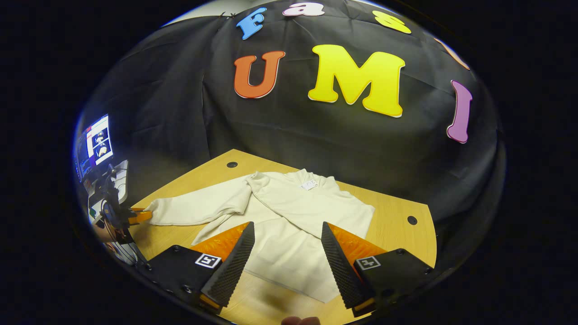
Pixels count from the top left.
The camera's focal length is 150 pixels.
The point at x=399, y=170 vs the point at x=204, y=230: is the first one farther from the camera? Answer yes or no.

Yes

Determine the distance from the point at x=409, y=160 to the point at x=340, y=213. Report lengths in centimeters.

About 37.2 cm

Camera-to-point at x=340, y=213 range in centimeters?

About 43.1 cm

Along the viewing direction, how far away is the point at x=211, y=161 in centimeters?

About 69.0 cm

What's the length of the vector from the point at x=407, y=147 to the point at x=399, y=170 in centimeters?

About 11.7 cm

